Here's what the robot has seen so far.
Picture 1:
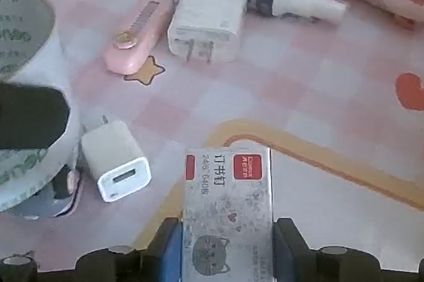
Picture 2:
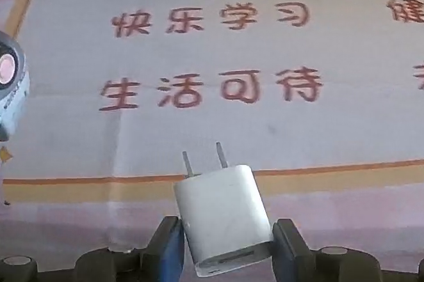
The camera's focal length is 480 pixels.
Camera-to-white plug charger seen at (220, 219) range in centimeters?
14.0cm
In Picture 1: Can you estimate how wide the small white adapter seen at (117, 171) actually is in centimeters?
2.8cm
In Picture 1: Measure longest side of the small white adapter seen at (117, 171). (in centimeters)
3.9cm
